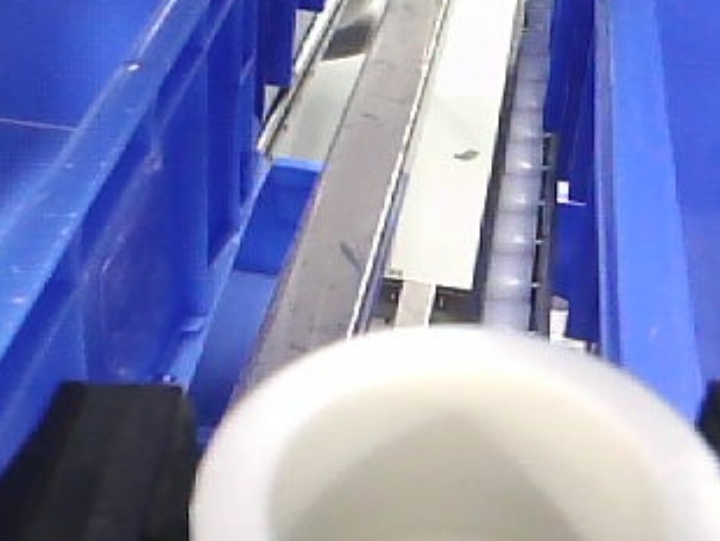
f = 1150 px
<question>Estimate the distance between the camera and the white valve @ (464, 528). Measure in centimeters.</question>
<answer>About 11.3 cm.</answer>
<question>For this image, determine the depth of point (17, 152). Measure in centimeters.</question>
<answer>About 55.3 cm.</answer>
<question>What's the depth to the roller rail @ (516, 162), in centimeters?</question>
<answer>About 63.1 cm.</answer>
